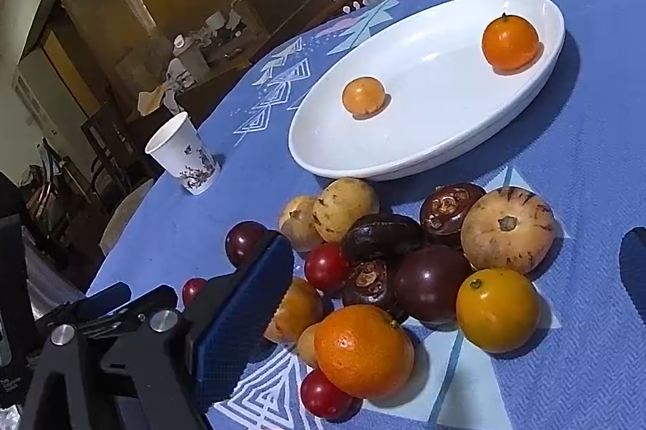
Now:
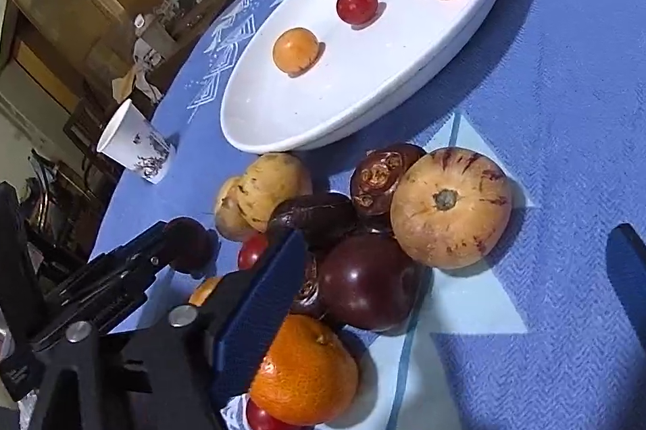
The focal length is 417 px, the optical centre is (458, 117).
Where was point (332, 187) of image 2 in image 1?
[399, 213]
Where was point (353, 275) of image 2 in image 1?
[425, 276]
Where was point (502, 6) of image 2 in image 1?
[551, 85]
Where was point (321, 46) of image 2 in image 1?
[387, 96]
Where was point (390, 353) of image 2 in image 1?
[442, 345]
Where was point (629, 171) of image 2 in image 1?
[643, 215]
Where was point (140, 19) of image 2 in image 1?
[180, 39]
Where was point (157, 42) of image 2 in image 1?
[192, 65]
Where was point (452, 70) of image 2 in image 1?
[506, 132]
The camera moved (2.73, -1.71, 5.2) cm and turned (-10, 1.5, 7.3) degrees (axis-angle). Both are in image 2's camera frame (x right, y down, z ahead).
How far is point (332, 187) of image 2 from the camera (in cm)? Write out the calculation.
In image 1: (399, 213)
Lens distortion: small
With the camera's turn undone = (399, 213) rotated by (10, -1.5, -7.3) degrees = (397, 146)
Disparity in x = 397 − 332 = 65 px
Pixels from centre = 397 − 458 = -61 px
Depth = (focal length × move right − pixels from centre × move ahead) ÷ disparity = (417 × 2.73 − (-61) × 5.2) ÷ 65 = (1138.41 − (-317.2)) ÷ 65 = 1455.61 ÷ 65 = 22.4 cm
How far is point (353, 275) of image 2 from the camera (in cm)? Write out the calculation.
In image 1: (425, 276)
Lens distortion: too large to triangulate
Estimated depth ≈ 14.2 cm
